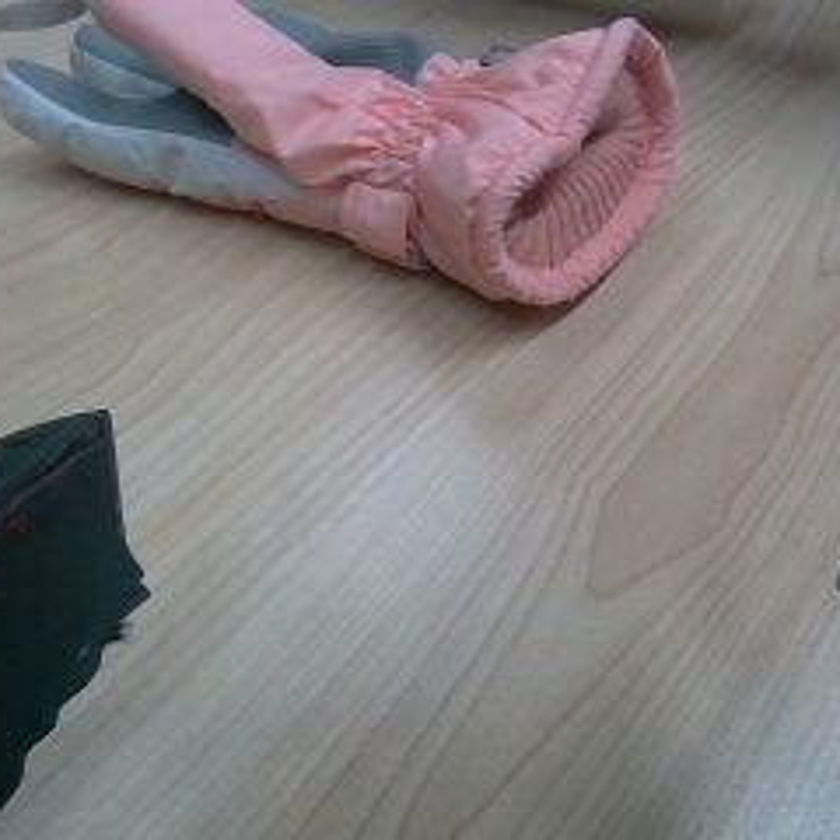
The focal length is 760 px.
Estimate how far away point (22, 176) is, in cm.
26.6
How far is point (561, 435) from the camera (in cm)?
17.3
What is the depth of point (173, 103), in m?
0.246
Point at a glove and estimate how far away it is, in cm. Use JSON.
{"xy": [488, 169], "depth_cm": 17.8}
